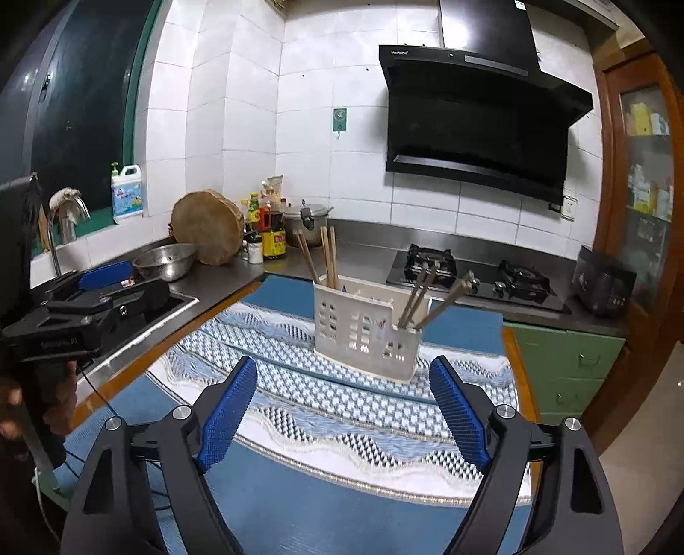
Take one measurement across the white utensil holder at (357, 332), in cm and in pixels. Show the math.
Actual span ≈ 15.5 cm
Opposite edges: (355, 369), (373, 283)
Span in the image = √((373 − 355)² + (369 − 283)²) = 88 px
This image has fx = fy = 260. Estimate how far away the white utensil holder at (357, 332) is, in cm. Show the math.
Distance from the camera = focal length × actual span ÷ span in the image = 260 × 15.5 ÷ 88 = 45.8 cm
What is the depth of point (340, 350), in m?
0.461
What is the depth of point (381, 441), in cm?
32.1
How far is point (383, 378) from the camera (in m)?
0.436
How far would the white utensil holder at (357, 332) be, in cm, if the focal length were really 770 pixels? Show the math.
Distance from the camera = focal length × actual span ÷ span in the image = 770 × 15.5 ÷ 88 = 135.6 cm
